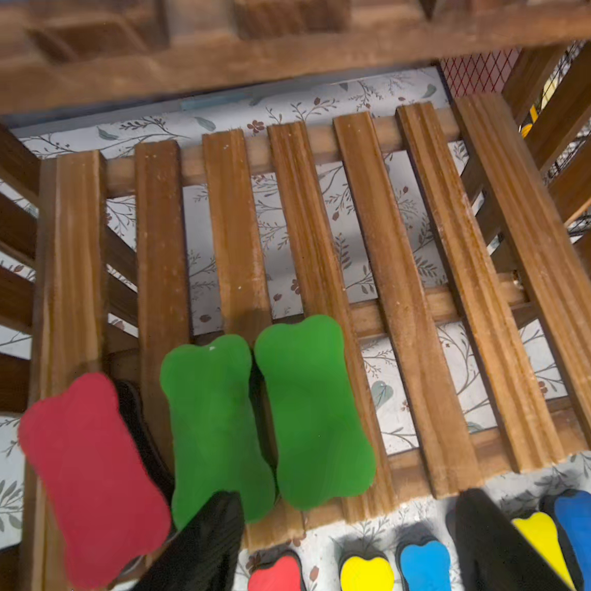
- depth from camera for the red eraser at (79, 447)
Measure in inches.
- ~5 inches
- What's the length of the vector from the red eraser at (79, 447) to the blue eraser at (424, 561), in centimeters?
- ~24 centimeters
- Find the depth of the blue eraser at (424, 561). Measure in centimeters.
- ~26 centimeters
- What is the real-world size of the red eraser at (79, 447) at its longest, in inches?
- ~3 inches
